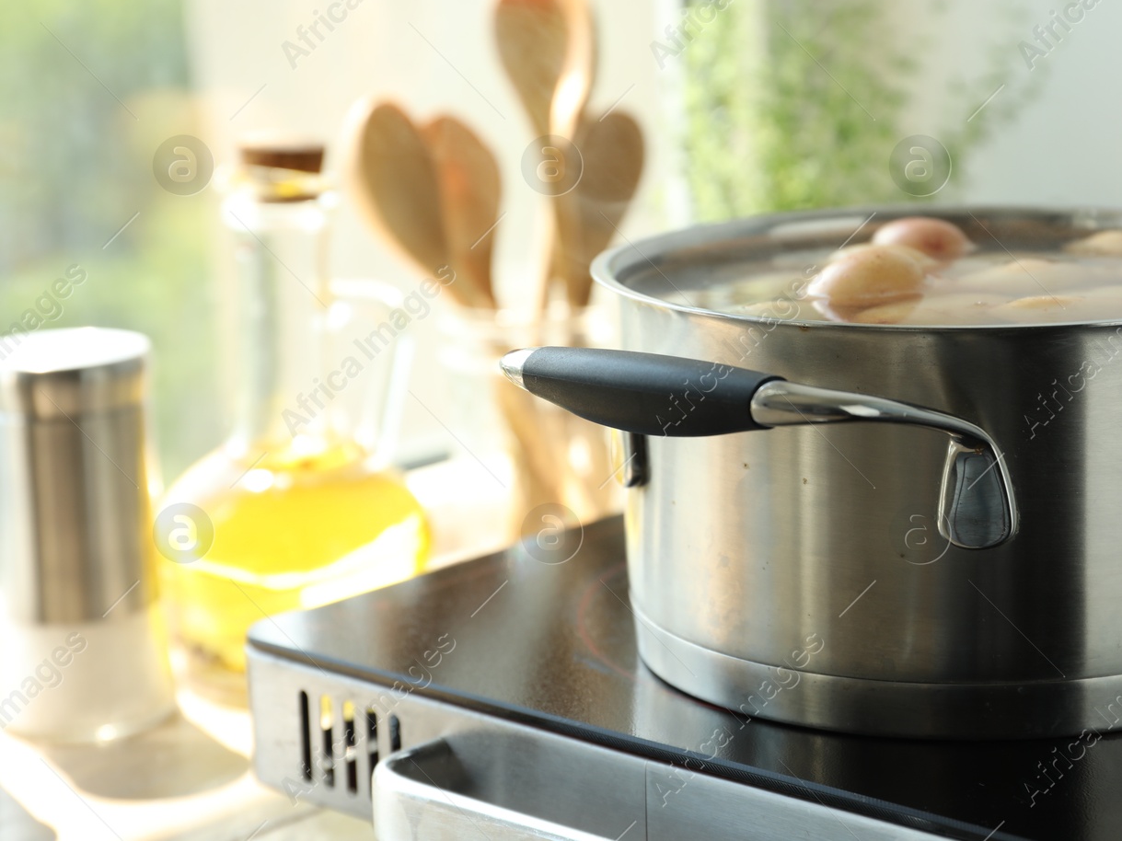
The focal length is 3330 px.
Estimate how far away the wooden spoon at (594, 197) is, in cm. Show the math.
Edge pixels: (627, 112), (569, 301)
Actual size across the line of sight ≈ 8.6 cm
Apparent size = sqrt((627 - 569)^2 + (301 - 112)^2) = 198 px
Distance from the camera = focal length * actual size / apparent size = 3330 * 8.6 / 198 = 144.6 cm
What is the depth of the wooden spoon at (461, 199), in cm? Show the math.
Edge pixels: (453, 116), (490, 309)
Actual size across the line of sight ≈ 8.4 cm
Apparent size = sqrt((490 - 453)^2 + (309 - 116)^2) = 197 px
Distance from the camera = focal length * actual size / apparent size = 3330 * 8.4 / 197 = 142.0 cm
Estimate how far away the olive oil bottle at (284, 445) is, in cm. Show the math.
Edge pixels: (242, 147), (369, 590)
Actual size across the line of sight ≈ 18.8 cm
Apparent size = sqrt((369 - 242)^2 + (590 - 147)^2) = 461 px
Distance from the camera = focal length * actual size / apparent size = 3330 * 18.8 / 461 = 135.8 cm
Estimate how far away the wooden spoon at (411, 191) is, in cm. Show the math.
Edge pixels: (388, 101), (456, 301)
Actual size across the line of sight ≈ 8.9 cm
Apparent size = sqrt((456 - 388)^2 + (301 - 101)^2) = 211 px
Distance from the camera = focal length * actual size / apparent size = 3330 * 8.9 / 211 = 140.5 cm
